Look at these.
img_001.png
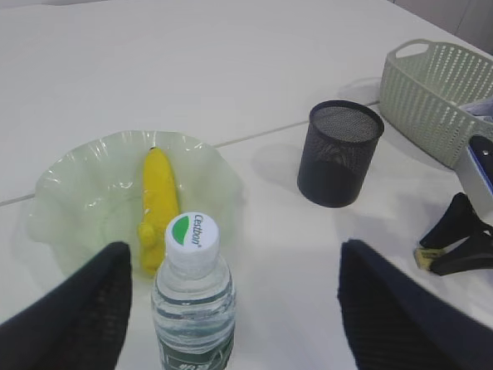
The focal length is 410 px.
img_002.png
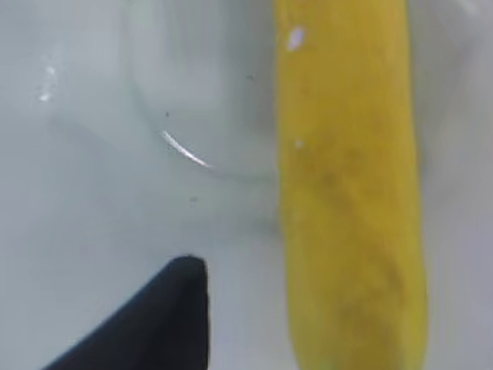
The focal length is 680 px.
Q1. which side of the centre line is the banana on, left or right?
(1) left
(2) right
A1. (2)

